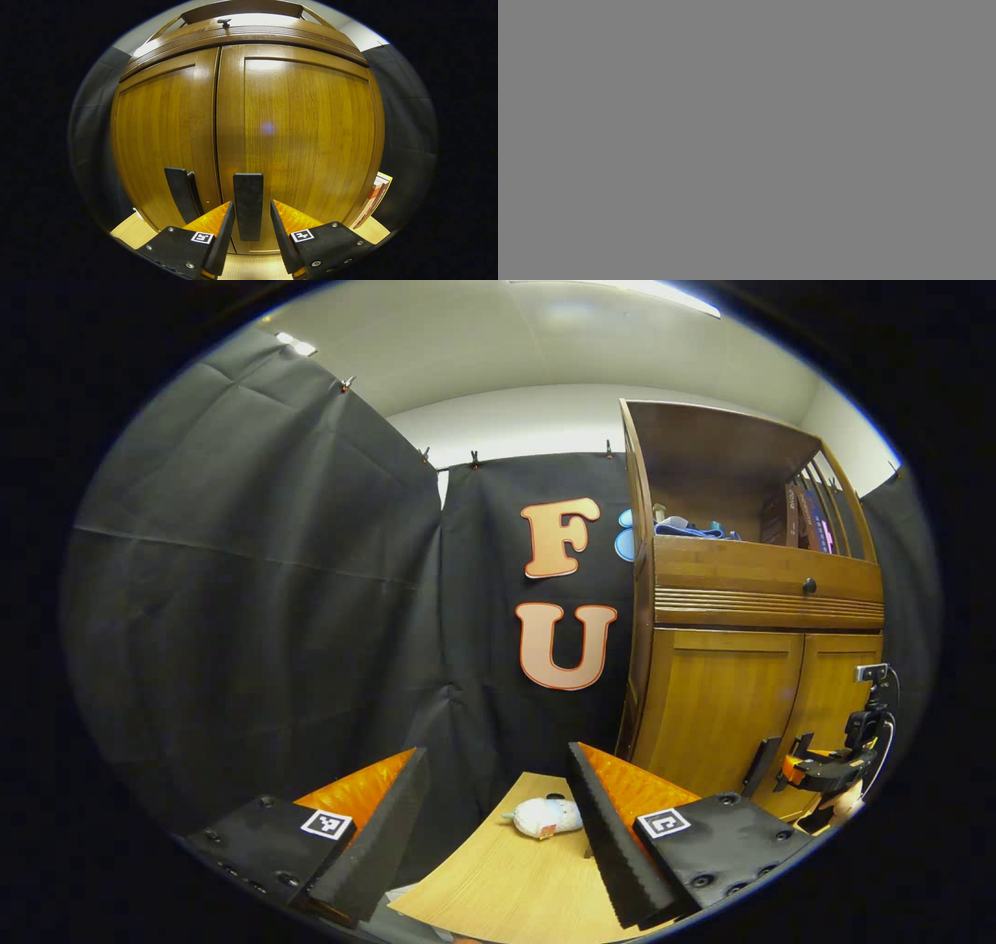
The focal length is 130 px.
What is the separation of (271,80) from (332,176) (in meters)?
0.18

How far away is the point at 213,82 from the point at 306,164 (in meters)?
0.17

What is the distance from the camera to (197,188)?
14.7 centimetres

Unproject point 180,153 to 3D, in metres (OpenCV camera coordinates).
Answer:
(-0.101, 0.023, 0.164)

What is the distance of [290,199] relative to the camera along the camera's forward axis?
0.17 metres

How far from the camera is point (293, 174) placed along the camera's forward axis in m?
0.16

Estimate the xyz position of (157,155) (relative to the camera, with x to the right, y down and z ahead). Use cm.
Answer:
(-15.2, 2.6, 16.6)

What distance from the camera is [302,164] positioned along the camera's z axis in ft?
0.51

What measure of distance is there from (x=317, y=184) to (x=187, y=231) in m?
0.18

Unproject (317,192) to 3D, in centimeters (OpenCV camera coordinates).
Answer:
(11.0, 9.5, 16.3)

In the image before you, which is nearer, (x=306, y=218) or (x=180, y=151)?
(x=306, y=218)

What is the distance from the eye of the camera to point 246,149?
15.3 cm

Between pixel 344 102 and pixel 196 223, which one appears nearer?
pixel 196 223

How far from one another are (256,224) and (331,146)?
163 mm

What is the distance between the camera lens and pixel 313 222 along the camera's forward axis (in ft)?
0.24

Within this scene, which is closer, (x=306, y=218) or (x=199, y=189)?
(x=306, y=218)

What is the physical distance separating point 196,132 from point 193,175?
0.210 feet

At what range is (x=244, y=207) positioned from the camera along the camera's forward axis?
0.13 m

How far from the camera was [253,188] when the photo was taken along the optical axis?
0.13 metres

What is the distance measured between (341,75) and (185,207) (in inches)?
12.59

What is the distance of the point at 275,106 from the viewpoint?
0.15m
